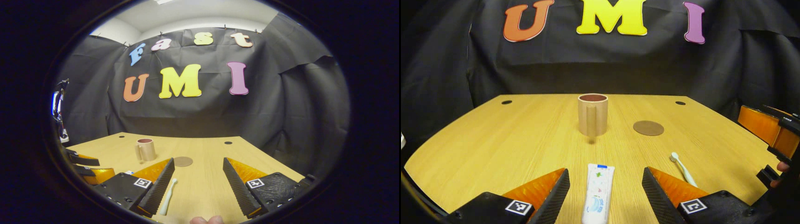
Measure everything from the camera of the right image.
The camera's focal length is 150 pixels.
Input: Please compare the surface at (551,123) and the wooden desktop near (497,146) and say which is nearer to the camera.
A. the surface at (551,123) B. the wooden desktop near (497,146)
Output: B.
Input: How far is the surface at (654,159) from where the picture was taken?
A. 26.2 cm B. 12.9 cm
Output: A.
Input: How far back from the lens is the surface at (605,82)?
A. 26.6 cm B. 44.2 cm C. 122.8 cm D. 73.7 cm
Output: D.
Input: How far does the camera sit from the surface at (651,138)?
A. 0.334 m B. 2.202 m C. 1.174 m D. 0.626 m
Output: A.
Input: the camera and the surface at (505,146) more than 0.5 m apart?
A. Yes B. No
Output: B.
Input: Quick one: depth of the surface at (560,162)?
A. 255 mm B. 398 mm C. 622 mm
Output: A.
